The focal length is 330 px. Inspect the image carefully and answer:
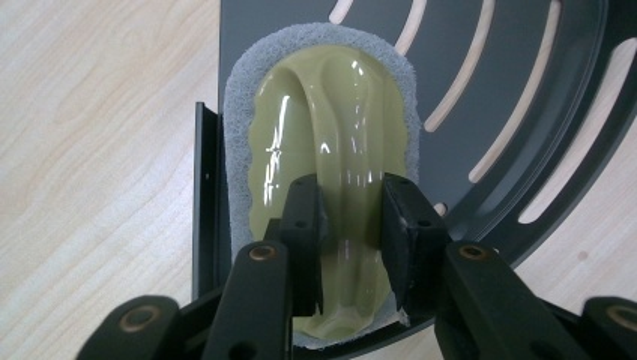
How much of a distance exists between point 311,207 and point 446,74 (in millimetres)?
146

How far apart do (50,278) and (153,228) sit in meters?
0.062

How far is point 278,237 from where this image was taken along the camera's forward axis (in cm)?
8.2

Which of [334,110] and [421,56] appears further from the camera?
[421,56]

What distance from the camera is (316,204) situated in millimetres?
86

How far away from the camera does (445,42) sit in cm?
18.6

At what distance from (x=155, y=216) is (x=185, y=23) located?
10.7 centimetres

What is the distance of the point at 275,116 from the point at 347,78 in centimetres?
2.6

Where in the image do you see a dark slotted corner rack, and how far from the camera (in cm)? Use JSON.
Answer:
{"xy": [519, 113], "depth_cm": 19.1}

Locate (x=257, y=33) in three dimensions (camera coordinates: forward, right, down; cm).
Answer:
(17.7, -3.3, -8.0)

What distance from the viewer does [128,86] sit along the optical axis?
0.174 meters

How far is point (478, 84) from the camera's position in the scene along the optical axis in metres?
0.189

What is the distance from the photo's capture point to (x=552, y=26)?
191 millimetres

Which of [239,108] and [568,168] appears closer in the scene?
[239,108]

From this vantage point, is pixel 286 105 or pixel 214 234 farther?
pixel 214 234

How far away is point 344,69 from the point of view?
0.105m

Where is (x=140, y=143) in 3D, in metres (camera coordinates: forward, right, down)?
(0.177, -0.097, -0.020)

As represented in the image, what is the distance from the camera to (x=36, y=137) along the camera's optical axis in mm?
173
